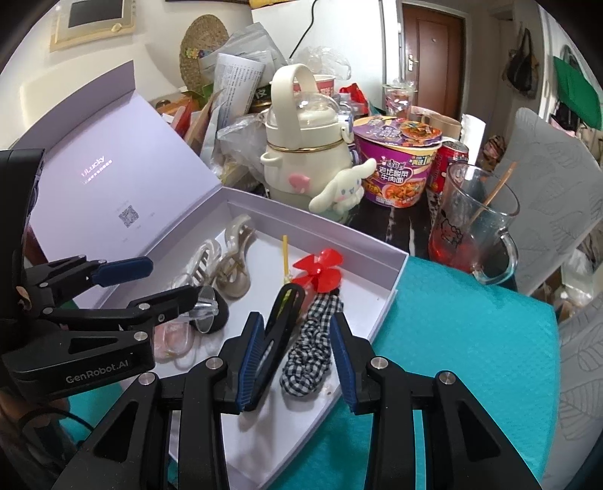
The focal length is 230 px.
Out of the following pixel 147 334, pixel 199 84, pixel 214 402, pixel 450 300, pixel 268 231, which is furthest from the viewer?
pixel 199 84

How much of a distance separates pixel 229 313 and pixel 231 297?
0.72 inches

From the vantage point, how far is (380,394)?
65 millimetres

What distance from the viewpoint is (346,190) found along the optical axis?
215 mm

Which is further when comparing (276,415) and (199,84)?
(199,84)

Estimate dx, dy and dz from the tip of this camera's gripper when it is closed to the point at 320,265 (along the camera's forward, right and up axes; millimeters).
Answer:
(76, 20, 29)

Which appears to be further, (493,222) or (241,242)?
(241,242)

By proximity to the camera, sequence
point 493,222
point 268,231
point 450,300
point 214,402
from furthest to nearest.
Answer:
point 268,231, point 450,300, point 493,222, point 214,402

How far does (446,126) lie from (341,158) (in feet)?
1.38

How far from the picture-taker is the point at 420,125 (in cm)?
27.9

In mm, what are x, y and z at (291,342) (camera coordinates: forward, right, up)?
(188, -4, -72)

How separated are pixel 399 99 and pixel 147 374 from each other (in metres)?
0.65

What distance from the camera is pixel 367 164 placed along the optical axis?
22.6 centimetres

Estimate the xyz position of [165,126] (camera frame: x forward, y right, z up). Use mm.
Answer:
(229, -169, 168)

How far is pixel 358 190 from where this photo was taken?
0.764ft

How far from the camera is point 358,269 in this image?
21.6 cm

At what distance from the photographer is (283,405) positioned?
0.16m

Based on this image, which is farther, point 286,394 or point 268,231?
point 268,231

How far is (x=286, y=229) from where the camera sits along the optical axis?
0.24m

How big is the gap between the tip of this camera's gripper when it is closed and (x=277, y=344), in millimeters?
54

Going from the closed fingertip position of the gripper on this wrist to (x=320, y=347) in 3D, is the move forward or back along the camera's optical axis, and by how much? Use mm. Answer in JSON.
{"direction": "forward", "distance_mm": 36}

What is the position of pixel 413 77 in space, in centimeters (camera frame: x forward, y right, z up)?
(224.4, 166.4, 255.5)

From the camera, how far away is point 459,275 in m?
0.20

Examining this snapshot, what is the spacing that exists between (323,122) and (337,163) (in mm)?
44

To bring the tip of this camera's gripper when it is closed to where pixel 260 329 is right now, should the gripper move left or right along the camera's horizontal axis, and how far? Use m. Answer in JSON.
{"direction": "left", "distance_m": 0.018}

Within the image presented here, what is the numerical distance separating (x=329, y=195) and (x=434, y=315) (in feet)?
0.49

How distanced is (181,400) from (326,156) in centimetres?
21.3
